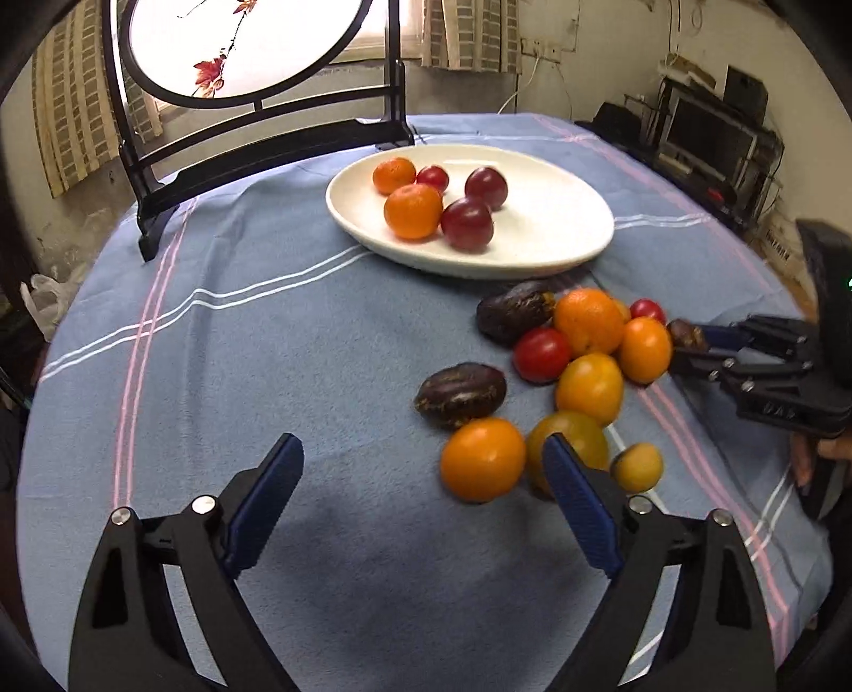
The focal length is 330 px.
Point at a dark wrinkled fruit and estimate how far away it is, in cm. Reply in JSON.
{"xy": [463, 393], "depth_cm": 13.8}
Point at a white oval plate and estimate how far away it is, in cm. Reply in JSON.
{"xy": [551, 224], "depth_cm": 26.9}
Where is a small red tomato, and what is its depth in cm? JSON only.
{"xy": [542, 354], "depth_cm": 15.9}
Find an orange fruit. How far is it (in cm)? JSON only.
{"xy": [483, 457], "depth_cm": 12.0}
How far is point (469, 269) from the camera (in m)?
0.19
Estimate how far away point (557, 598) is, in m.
0.10
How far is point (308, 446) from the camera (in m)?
0.15
